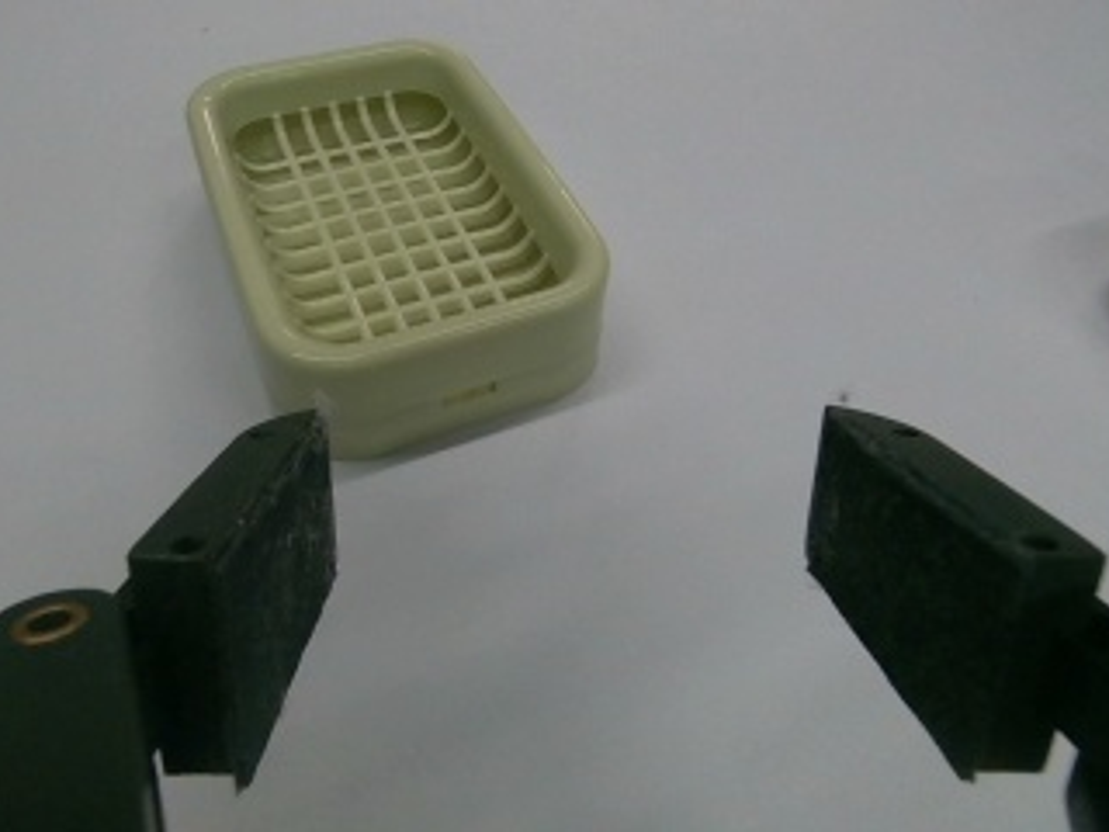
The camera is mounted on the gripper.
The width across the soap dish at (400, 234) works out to 8.4 cm.
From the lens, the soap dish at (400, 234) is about 20.5 cm away.
